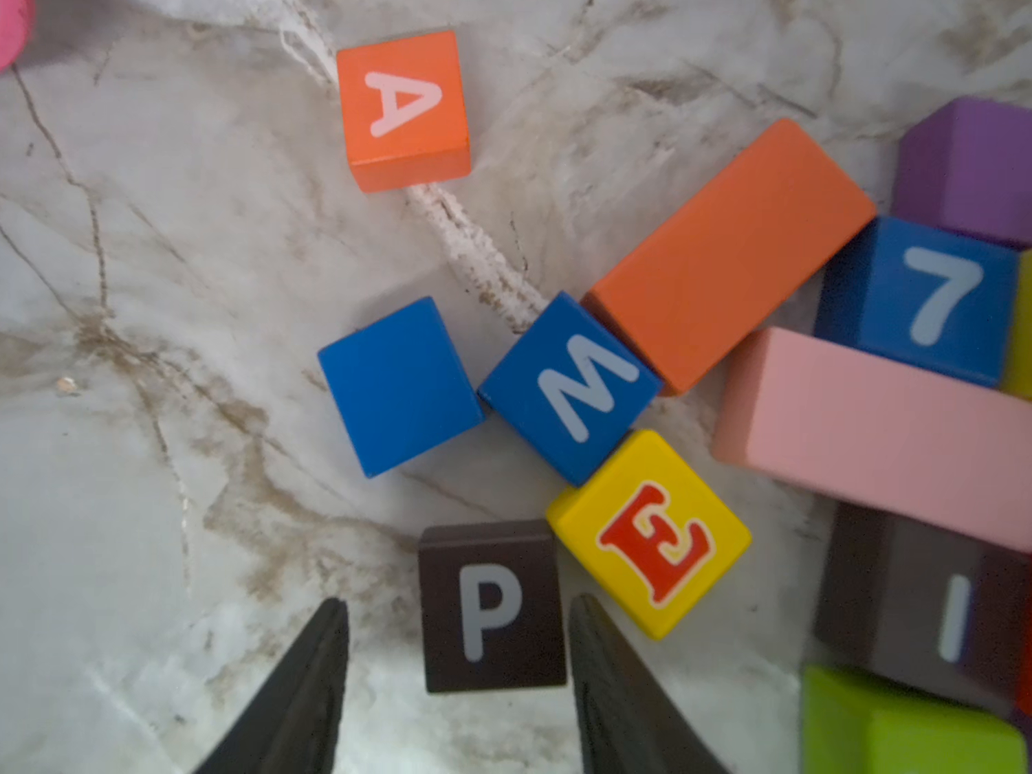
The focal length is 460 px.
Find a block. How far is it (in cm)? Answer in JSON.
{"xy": [402, 108], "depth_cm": 11.1}
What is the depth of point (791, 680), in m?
0.106
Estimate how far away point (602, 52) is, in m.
0.125
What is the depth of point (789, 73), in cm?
12.2
